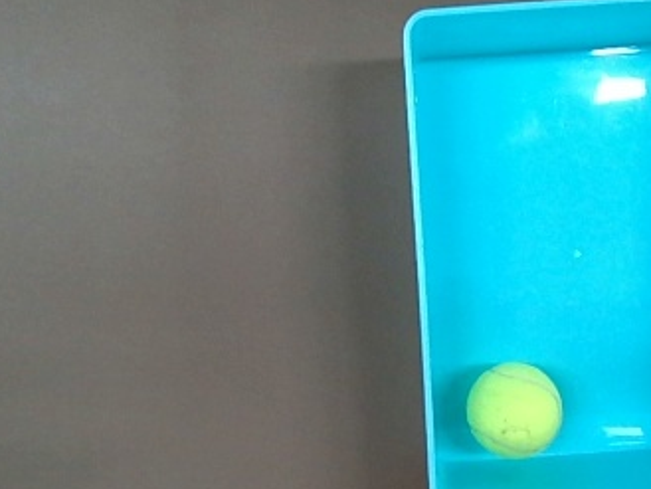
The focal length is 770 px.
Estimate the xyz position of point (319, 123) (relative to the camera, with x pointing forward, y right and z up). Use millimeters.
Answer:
(557, -4, 86)

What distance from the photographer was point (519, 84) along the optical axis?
54.7 centimetres

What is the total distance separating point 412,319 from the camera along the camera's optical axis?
56.2cm

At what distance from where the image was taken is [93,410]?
0.578m

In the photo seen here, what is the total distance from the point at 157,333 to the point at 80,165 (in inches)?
5.30

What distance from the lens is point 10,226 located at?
0.574m

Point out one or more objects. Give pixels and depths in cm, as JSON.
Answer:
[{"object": "ball", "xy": [513, 408], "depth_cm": 50.1}]

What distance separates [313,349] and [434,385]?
0.307 ft

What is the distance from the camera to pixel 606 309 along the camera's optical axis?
21.80 inches

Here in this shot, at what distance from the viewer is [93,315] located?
57.4 centimetres

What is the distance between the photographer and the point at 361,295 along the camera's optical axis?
0.563 meters

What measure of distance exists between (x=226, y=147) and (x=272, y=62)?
6.9cm

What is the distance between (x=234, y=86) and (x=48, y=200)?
0.160m

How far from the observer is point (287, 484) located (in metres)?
0.574

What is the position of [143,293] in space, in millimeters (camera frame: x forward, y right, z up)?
(571, -134, -37)
